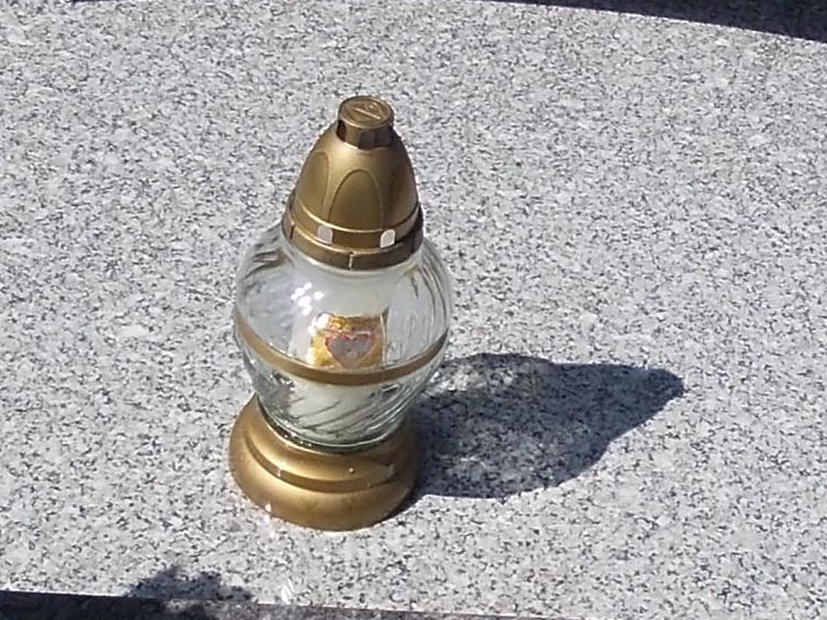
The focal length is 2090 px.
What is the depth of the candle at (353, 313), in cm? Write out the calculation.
Endpoints: (367, 96), (318, 529)
Real size ≈ 24.5 cm
Size in pixels = √((367 − 318)² + (529 − 96)²) = 436 px
Distance from the camera = focal length × real size / size in pixels = 2090 × 24.5 / 436 = 117.4 cm
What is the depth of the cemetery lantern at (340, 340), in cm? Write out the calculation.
Endpoints: (351, 96), (335, 530)
Real size ≈ 24.4 cm
Size in pixels = √((351 − 335)² + (530 − 96)²) = 434 px
Distance from the camera = focal length × real size / size in pixels = 2090 × 24.4 / 434 = 117.5 cm
